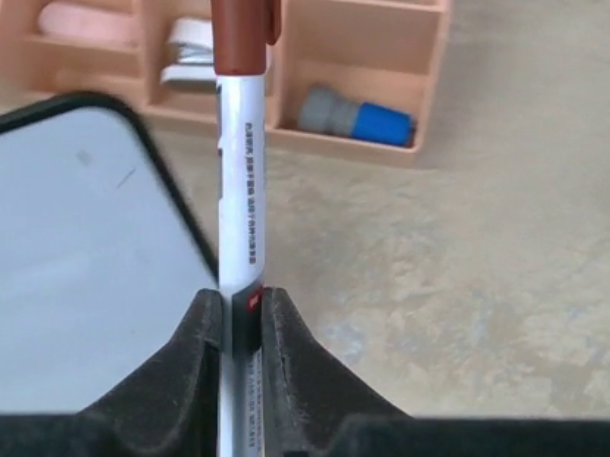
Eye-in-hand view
Question: How far into the scene is point column 346, row 394, counting from the camera? [inches] A rough figure will do. Tell me briefly.
Answer: It's about 3 inches away.

Question: Work out how far point column 53, row 229 is from point column 271, row 22. [inches] A rough figure will do. Tell me briefly.
Answer: 6 inches or so.

Question: point column 18, row 396 or point column 271, row 22 nearer to camera
Tell me briefly.
Answer: Going with point column 271, row 22.

Question: From the camera, how far is point column 513, row 253? [inches] A rough figure will do. Tell me briefly.
Answer: Looks like 15 inches.

Question: camera to point column 53, row 229 distance pls
[inches] A rough figure will do. Tell me briefly.
Answer: It's about 10 inches away.

